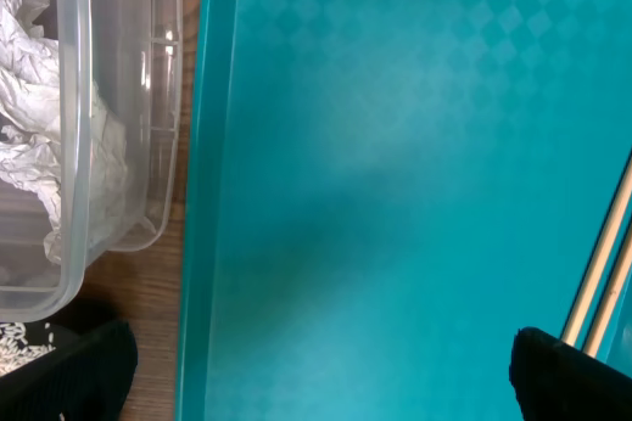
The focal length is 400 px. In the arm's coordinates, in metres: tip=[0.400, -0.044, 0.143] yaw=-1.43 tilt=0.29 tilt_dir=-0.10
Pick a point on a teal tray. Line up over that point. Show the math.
Teal tray: pixel (419, 110)
Spot straight below the gripper: (306, 216)
Error right in the picture ≈ 0.066 m
Error up in the picture ≈ 0.063 m
Picture right, in the arm's axes = (cos(yaw), sin(yaw)) = (cos(-1.43), sin(-1.43)) = (0.140, -0.990)
Picture up, in the arm's axes = (-sin(yaw), cos(yaw)) = (0.990, 0.140)
Move = error right * picture right + error up * picture up = 0.066 * (0.140, -0.990) + 0.063 * (0.990, 0.140) = (0.072, -0.057) m
Target = tip + move = (0.400, -0.044) + (0.072, -0.057) = (0.472, -0.101) m
Length of the move = sqrt(0.072^2 + (-0.057)^2) = 0.092 m
Lined up to begin with (within 0.02 m)? 0.092 >= 0.02, so no
